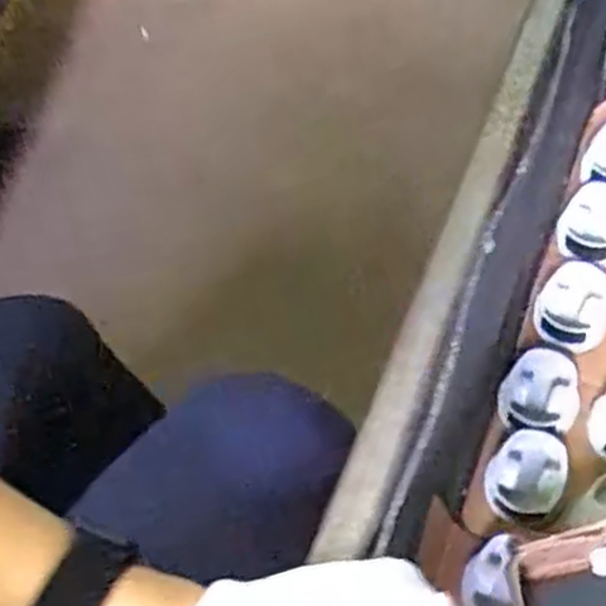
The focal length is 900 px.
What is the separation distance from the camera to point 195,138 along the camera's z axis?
146.8cm

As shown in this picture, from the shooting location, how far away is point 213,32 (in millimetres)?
1370

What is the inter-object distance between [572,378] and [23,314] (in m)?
0.487

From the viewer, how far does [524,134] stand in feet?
1.463

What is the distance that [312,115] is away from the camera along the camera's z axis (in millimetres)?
1354

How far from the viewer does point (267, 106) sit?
4.570 ft

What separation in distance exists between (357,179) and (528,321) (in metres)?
0.587

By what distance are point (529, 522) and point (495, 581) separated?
0.216 ft

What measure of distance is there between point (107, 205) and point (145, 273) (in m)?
0.127

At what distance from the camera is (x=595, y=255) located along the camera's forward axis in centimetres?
89.4

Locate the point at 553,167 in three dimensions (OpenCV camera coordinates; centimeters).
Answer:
(27.6, -15.0, 96.2)

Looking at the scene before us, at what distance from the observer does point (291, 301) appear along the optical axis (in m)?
1.548

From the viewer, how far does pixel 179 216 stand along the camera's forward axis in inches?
59.76

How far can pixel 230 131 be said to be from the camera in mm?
1444

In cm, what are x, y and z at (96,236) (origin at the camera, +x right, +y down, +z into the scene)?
(-33.5, -10.9, 152.7)

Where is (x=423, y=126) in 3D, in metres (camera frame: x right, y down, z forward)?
(0.203, -0.296, 1.492)

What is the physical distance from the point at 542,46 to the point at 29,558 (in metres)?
0.350
